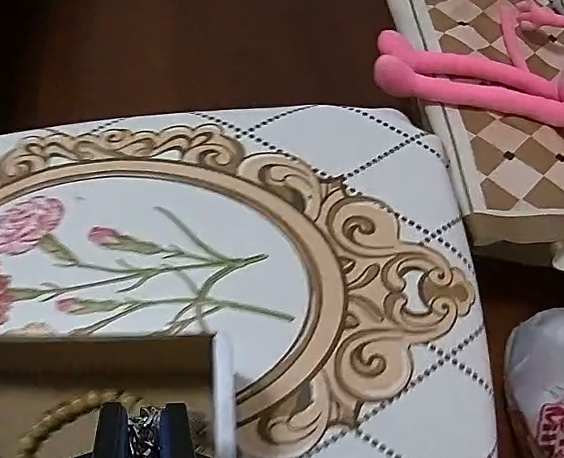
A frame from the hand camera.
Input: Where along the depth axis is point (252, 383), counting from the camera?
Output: It's 237 millimeters away.
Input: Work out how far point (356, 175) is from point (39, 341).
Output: roughly 200 millimeters
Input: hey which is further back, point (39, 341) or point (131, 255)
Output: The more distant is point (131, 255).
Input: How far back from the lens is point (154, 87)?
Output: Looks like 905 millimeters.
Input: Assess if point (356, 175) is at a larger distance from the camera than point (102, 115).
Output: no
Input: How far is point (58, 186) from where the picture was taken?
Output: 281 millimeters, roughly.
